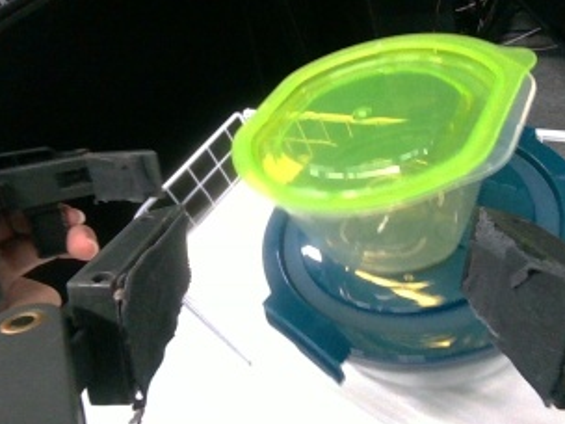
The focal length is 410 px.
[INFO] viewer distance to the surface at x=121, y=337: 6.9 cm
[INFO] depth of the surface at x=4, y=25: 84.2 cm
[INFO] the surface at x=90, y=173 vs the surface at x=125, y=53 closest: the surface at x=90, y=173
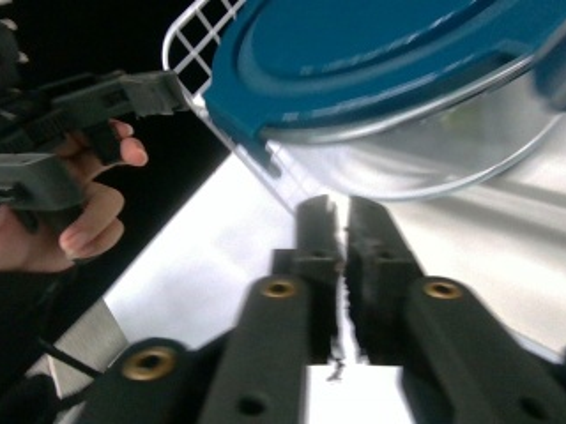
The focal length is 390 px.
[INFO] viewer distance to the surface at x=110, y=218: 26.1 cm
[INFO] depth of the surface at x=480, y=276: 30.4 cm
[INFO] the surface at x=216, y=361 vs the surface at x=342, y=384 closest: the surface at x=216, y=361
